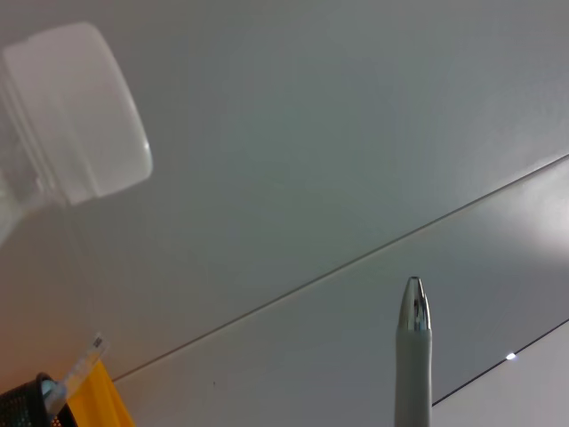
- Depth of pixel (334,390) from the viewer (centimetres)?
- I'd say 73 centimetres.
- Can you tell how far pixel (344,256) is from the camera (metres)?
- The depth is 0.60 metres.
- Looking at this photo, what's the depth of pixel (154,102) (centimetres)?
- Roughly 41 centimetres from the viewpoint.
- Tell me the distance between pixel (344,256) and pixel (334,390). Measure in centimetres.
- It comes to 23 centimetres.
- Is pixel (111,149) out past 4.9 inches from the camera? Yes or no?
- no
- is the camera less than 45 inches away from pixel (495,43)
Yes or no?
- yes
